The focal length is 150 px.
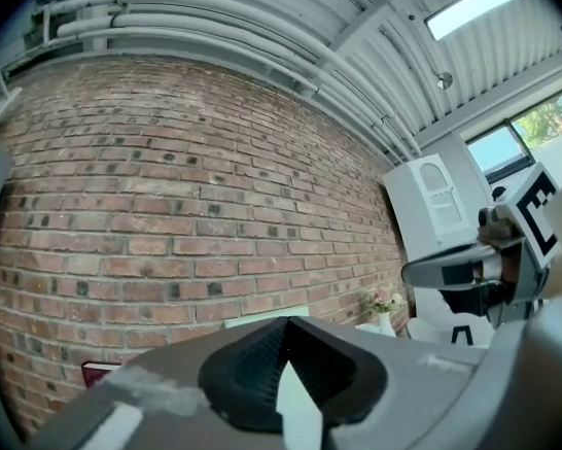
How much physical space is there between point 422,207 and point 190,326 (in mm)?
1458

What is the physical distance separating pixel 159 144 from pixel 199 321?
22.82 inches

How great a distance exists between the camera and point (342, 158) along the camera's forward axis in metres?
1.056

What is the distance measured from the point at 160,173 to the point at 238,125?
0.423 metres

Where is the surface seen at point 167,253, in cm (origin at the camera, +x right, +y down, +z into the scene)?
(-29.9, 7.2, 35.0)

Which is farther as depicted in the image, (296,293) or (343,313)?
(343,313)

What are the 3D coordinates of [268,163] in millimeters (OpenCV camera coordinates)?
(-55, -267, 647)

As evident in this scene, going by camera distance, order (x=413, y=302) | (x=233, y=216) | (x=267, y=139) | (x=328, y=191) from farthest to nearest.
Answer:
(x=413, y=302)
(x=328, y=191)
(x=267, y=139)
(x=233, y=216)

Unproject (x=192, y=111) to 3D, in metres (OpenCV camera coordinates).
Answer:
(-0.380, -0.499, 0.547)

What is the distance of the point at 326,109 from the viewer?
1337 mm

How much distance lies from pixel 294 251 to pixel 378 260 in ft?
2.047

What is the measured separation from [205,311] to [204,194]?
0.345m

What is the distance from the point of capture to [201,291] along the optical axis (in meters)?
0.360

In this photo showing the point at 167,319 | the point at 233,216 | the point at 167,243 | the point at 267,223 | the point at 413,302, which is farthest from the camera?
the point at 413,302

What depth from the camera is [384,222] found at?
106.0 cm

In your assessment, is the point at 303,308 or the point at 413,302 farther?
the point at 413,302

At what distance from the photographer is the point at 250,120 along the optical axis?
27.54 inches

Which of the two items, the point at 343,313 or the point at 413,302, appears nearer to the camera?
the point at 343,313

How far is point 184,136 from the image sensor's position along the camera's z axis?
48.9 centimetres

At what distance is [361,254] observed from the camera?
29.97 inches

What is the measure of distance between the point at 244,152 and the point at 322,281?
60.6 cm

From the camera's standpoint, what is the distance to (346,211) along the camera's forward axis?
821 millimetres

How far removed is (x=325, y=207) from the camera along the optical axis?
73.7 cm
